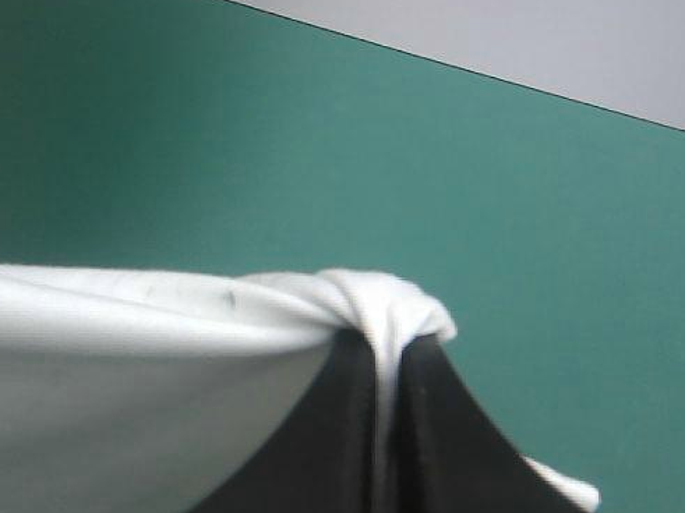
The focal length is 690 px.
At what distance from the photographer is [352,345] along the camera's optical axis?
11.1 centimetres

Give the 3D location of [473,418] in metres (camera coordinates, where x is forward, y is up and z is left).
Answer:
(0.090, -0.021, -0.017)

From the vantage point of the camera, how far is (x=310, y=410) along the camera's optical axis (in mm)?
92

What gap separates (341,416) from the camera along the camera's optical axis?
0.090m

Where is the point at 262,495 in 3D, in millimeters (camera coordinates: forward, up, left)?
(73, -24, 8)

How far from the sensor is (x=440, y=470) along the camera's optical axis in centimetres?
7.8

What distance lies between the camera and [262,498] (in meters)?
0.073

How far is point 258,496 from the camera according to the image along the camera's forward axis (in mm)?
73

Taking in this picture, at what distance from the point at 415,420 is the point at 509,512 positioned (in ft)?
0.072

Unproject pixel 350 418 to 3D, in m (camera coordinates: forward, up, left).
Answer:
(0.089, -0.020, -0.001)

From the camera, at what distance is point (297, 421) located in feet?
0.292

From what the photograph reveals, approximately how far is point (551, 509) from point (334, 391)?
35mm

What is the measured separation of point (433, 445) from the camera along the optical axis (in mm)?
83

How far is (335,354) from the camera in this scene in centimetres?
10.8
